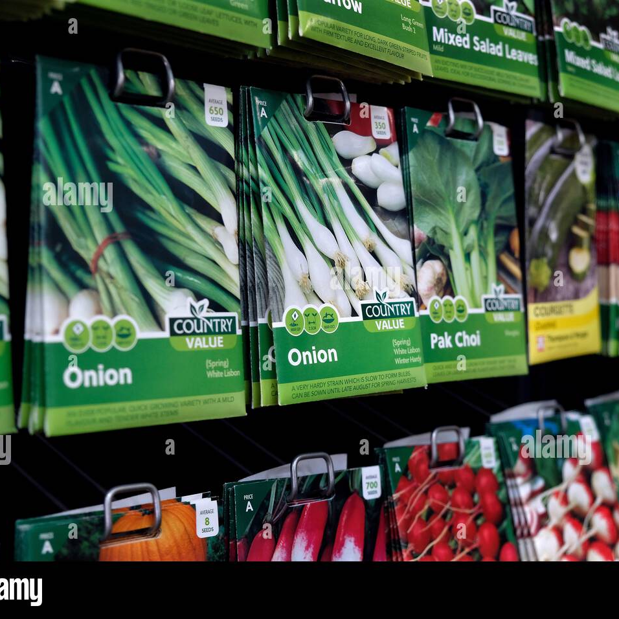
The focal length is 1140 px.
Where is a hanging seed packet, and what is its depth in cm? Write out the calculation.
Location: (134, 254)
Edges: (129, 70), (138, 423)
Size in the image = √((138 − 129)² + (423 − 70)²) = 353 px
Real size ≈ 15.5 cm
Depth = focal length × real size / size in the image = 1140 × 15.5 / 353 = 50.1 cm
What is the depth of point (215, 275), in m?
0.526
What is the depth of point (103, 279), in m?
0.491
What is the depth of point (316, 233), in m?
0.554
